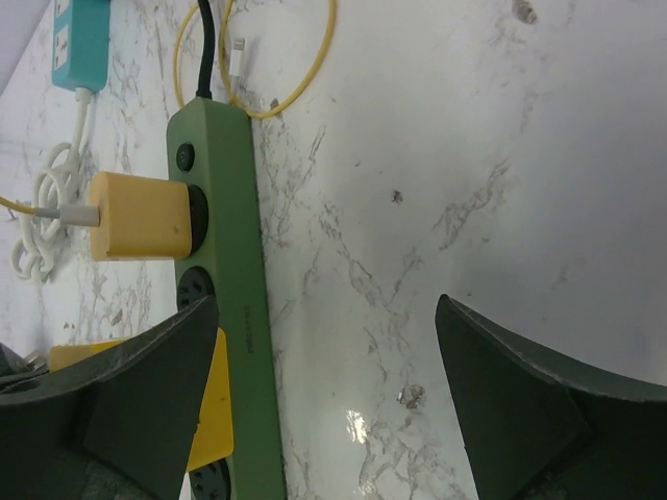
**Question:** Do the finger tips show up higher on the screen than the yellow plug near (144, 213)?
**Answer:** No.

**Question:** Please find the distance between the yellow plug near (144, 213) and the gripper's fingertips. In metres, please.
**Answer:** 0.110 metres in a straight line.

